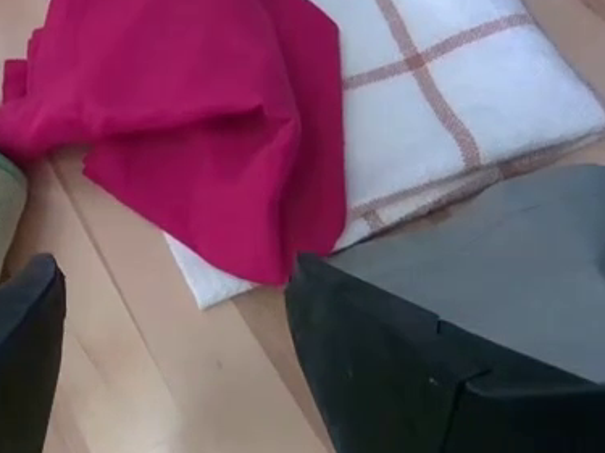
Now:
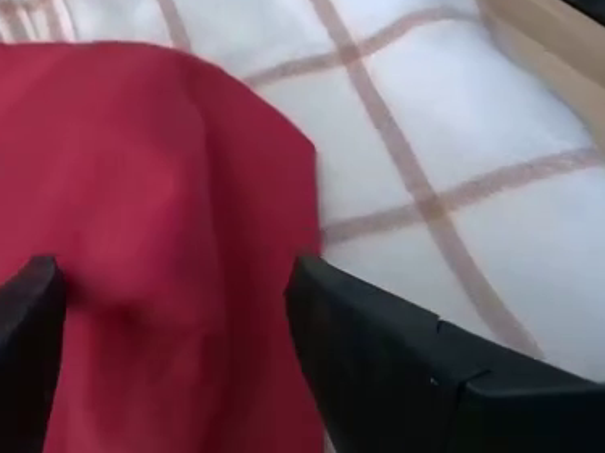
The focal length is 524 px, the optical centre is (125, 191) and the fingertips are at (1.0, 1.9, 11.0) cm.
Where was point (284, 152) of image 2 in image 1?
[319, 31]
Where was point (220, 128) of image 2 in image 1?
[278, 16]
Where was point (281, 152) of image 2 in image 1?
[317, 31]
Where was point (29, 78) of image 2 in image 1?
out of view
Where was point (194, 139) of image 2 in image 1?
[267, 26]
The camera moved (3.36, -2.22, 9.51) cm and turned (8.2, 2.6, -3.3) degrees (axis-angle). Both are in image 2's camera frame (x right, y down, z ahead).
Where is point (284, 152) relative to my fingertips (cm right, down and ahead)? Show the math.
Same point in image 1: (319, 31)
Lens distortion: small
With the camera's turn undone = (319, 31) rotated by (-8.2, -2.6, 3.3) degrees = (293, 122)
Disparity in y = 122 - 152 = -30 px
Pixels from centre = 122 - 191 = -69 px
Depth = (focal length * move down - pixels from centre * move ahead) / disparity = (524 * (-2.22) - (-69) * 9.51) / (-30) = (-1163.28 - (-656.19)) / (-30) = -507.09 / (-30) = 16.9 cm
Right of the camera = (x - centre x) * depth / focal length = (284 - 125) * 16.9 / 524 = 5.1 cm
Down from the camera = (y - centre y) * depth / focal length = (152 - 191) * 16.9 / 524 = -1.3 cm
From the fingertips = (right, down, depth) - fingertips = (5.1, -1.3, 16.9) - (1.0, 1.9, 11.0) = (4.1, -3.2, 5.9) cm
Between the fingers? no
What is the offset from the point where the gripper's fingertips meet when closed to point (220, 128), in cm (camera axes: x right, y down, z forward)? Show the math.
Same point in image 1: (278, 16)
Lens distortion: small
With the camera's turn undone = (278, 16) rotated by (-8.2, -2.6, 3.3) degrees = (255, 106)
Disparity in x = 255 - 220 = 35 px
Pixels from centre = 255 - 125 = 130 px
Depth = (focal length * move right - pixels from centre * move ahead) / disparity = (524 * 3.36 - 130 * 9.51) / 35 = (1760.64 - 1236.3) / 35 = 524.34 / 35 = 15.0 cm
Right of the camera = (x - centre x) * depth / focal length = (220 - 125) * 15.0 / 524 = 2.7 cm
Down from the camera = (y - centre y) * depth / focal length = (128 - 191) * 15.0 / 524 = -1.8 cm
From the fingertips = (right, down, depth) - fingertips = (2.7, -1.8, 15.0) - (1.0, 1.9, 11.0) = (1.7, -3.7, 4.0) cm
Between the fingers? no
